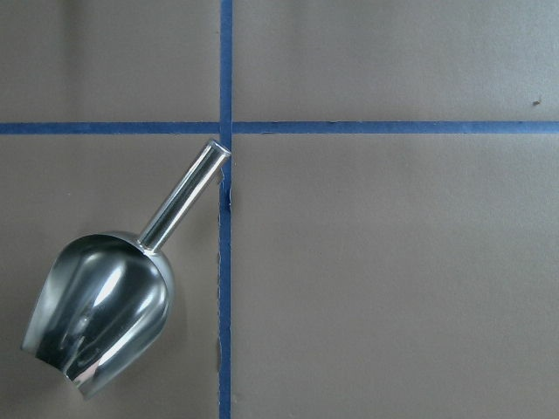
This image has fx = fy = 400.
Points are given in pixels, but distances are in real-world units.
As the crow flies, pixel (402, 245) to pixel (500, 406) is sixteen centimetres.
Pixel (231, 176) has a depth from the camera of thirty-four centimetres.
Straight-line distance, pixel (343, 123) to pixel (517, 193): sixteen centimetres.
